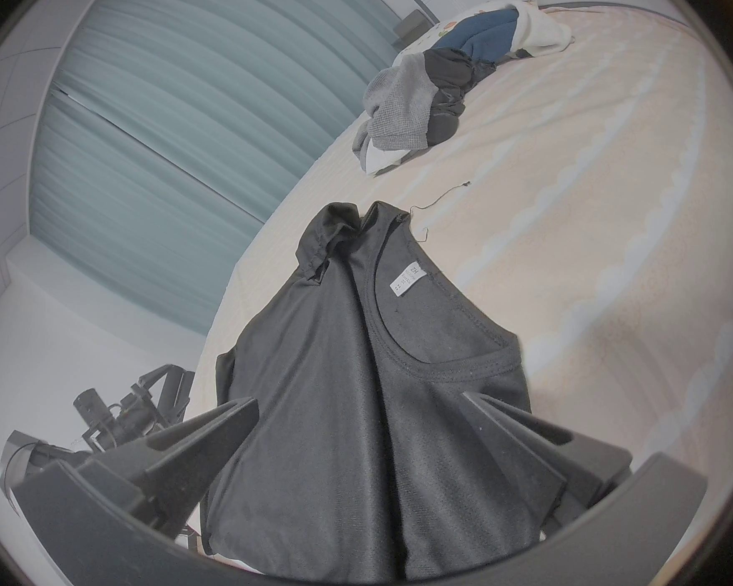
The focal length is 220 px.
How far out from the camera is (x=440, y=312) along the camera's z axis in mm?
150

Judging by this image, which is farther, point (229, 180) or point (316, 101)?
point (229, 180)

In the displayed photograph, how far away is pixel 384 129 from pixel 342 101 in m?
1.28

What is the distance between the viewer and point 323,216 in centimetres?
22.9

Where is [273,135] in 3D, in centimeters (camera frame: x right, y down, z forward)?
(-57.9, -100.8, 110.6)

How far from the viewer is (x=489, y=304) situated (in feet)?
0.42

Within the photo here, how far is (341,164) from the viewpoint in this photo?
572mm

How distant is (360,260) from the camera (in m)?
0.24

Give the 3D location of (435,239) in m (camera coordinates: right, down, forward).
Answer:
(0.062, -0.047, 0.184)

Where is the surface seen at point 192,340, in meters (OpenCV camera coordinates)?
(-1.925, 0.533, 1.940)

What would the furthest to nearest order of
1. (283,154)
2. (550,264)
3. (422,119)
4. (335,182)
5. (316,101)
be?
(283,154) > (316,101) > (335,182) > (422,119) > (550,264)

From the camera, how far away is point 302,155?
123.8 cm

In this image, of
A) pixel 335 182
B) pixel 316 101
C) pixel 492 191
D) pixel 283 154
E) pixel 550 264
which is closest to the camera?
pixel 550 264

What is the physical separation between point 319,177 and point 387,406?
2.494ft

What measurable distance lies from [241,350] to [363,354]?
0.34 m

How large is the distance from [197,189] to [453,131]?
1678mm

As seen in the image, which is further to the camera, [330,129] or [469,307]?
[330,129]

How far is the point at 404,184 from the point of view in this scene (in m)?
0.27

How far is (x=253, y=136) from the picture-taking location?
107.2 centimetres

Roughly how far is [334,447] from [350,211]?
0.790ft

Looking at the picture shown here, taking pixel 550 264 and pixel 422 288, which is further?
pixel 422 288

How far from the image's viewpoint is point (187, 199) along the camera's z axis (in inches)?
46.38

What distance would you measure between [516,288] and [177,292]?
95.86 inches
